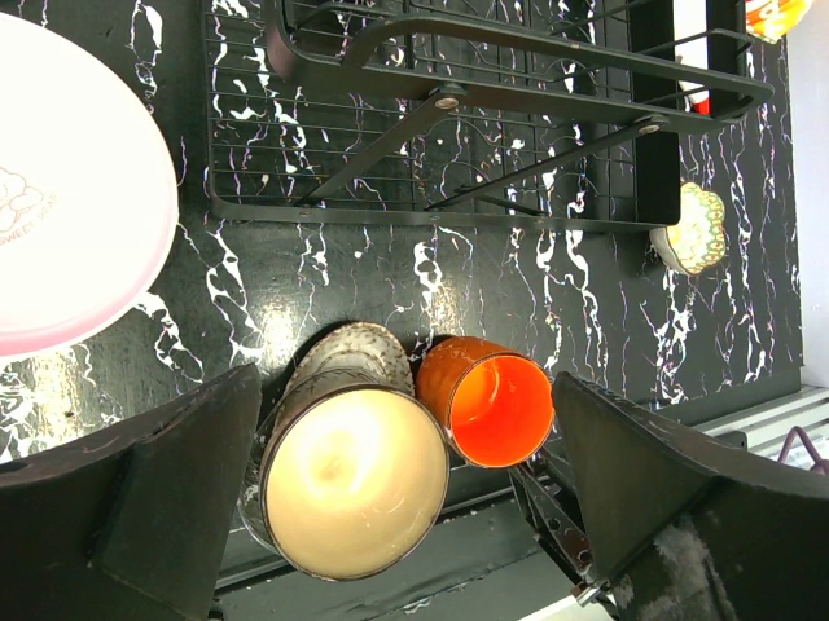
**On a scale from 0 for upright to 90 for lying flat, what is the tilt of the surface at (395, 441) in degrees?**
~34 deg.

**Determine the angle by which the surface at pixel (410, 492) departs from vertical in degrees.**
~32 deg.

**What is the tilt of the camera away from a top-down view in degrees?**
~25 deg.

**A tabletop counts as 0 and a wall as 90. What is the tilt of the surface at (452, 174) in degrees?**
~1 deg.

